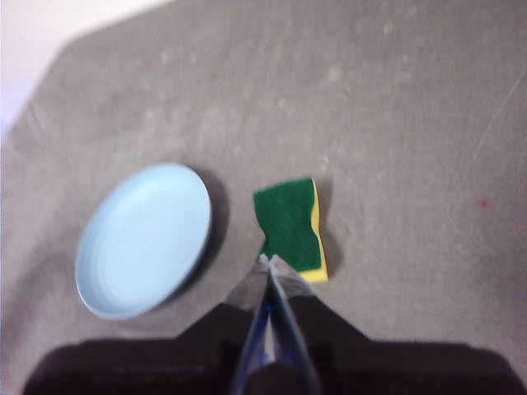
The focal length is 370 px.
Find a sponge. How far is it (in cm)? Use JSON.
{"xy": [286, 207], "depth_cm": 36.8}
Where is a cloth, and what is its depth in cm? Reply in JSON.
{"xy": [390, 100], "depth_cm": 41.2}
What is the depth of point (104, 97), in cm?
71.2
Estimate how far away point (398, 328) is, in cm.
30.5
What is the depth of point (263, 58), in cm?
55.0
